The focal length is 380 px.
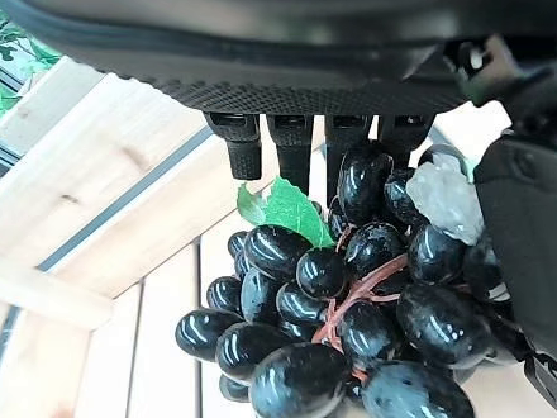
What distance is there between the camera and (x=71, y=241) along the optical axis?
344 millimetres

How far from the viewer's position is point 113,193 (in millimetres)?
326

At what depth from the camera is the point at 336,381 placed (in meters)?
0.094

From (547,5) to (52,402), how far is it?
36.1cm

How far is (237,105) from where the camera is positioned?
0.284 feet

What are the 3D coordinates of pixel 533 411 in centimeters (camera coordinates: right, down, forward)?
(9.0, 7.1, 12.5)

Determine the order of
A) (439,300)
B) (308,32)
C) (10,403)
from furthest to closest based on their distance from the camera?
(10,403) > (439,300) > (308,32)

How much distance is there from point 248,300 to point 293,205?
0.039 m

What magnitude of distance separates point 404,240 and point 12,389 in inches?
12.06

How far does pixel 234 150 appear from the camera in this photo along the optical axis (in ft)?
0.476

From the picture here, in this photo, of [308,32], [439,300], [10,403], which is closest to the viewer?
[308,32]

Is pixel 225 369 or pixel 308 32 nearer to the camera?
pixel 308 32

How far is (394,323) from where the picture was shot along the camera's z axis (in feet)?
0.335

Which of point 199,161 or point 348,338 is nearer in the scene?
point 348,338

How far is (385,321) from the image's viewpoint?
0.337 ft

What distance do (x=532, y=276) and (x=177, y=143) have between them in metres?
0.276

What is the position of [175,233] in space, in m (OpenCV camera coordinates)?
(-0.088, 0.021, 0.337)

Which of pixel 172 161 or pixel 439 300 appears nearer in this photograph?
pixel 439 300

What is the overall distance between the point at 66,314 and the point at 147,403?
13.3 cm

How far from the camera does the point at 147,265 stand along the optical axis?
0.338 m

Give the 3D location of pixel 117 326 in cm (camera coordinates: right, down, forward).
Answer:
(-13.1, 9.6, 32.0)

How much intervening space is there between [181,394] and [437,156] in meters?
0.211

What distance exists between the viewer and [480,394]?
0.453 feet
